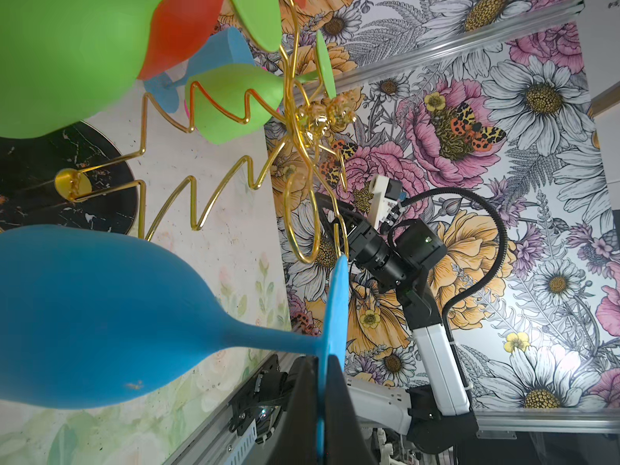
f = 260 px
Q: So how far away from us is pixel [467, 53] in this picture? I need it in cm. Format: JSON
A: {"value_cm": 75.7}
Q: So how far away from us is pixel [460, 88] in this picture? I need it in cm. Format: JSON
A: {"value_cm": 76.7}
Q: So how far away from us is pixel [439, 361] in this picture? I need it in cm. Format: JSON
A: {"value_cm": 46.4}
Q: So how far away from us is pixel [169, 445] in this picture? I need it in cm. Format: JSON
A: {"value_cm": 39.5}
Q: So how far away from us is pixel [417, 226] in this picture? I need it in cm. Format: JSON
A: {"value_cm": 43.4}
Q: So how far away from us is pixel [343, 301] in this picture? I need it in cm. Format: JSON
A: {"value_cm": 12.4}
